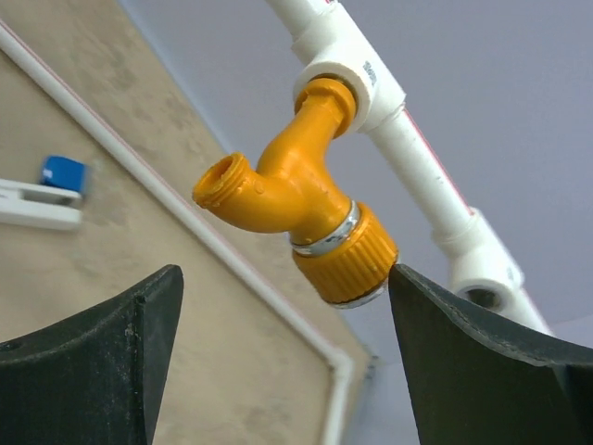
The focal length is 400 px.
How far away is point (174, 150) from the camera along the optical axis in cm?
63.6

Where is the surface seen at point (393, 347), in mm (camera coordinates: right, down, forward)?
(200, 259, 832)

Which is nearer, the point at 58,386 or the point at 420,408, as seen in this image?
the point at 58,386

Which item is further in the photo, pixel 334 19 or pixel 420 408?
pixel 334 19

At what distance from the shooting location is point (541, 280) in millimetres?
649

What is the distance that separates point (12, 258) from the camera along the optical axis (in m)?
0.40

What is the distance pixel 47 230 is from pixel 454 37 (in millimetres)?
561

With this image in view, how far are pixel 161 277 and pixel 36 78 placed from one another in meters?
0.51

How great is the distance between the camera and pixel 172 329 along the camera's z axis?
5.36 inches

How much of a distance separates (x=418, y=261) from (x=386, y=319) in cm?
15.5

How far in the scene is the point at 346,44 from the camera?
0.20 m

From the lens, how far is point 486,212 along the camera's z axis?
0.63 metres

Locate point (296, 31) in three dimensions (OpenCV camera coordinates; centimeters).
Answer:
(0.0, -9.8, 20.8)

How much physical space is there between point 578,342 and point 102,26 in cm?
88.9

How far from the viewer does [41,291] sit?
408mm

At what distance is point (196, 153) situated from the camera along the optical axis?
674 millimetres

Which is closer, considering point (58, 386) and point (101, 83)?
point (58, 386)
